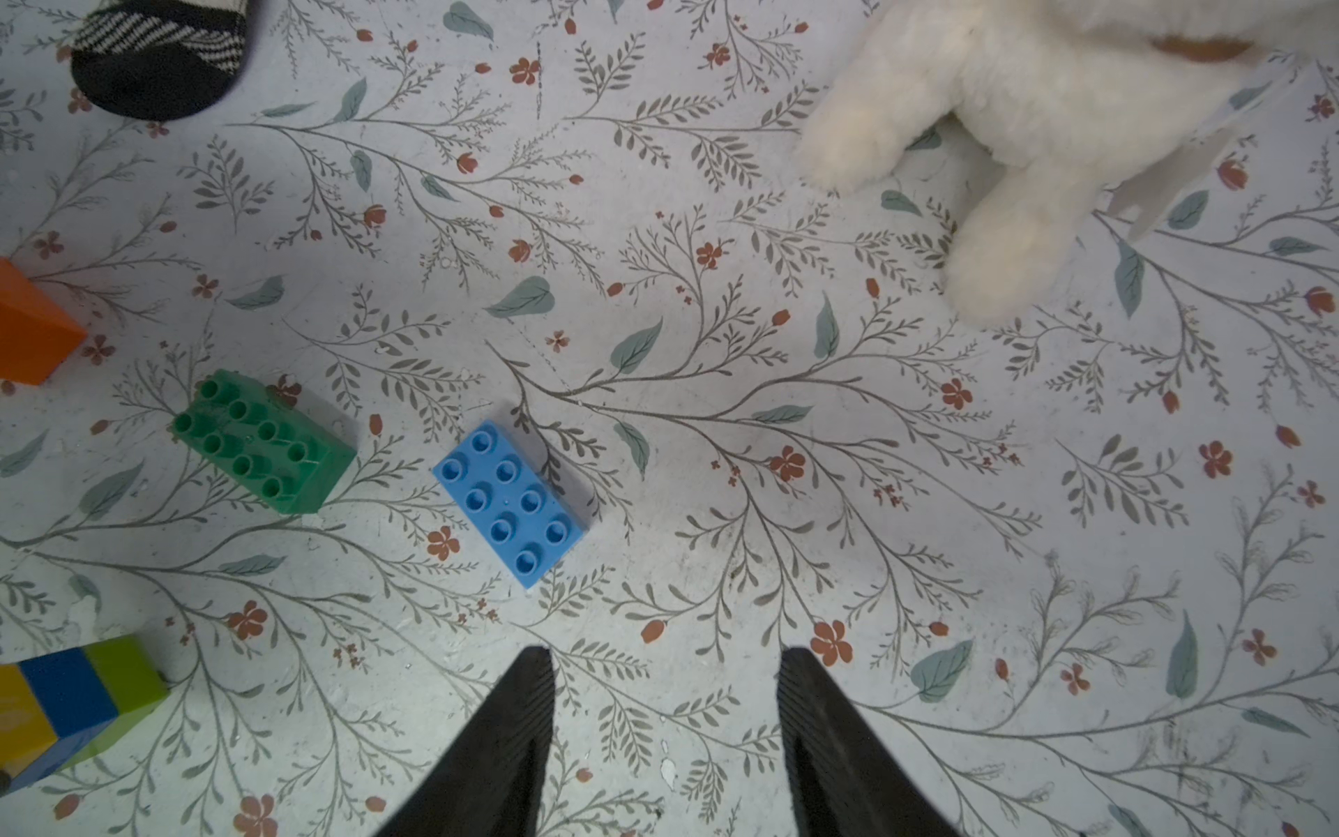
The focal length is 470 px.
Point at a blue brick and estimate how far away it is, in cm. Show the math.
Pixel: (513, 507)
Opposite edges: (459, 444), (557, 562)
Size in pixels = sqrt((557 - 459)^2 + (562 - 444)^2) = 153 px
Actual size: about 6.4 cm
Depth = focal length * actual size / size in pixels = 470 * 6.4 / 153 = 19.7 cm
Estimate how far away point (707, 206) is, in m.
0.249
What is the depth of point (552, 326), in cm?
23.6
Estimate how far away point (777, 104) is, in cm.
26.0
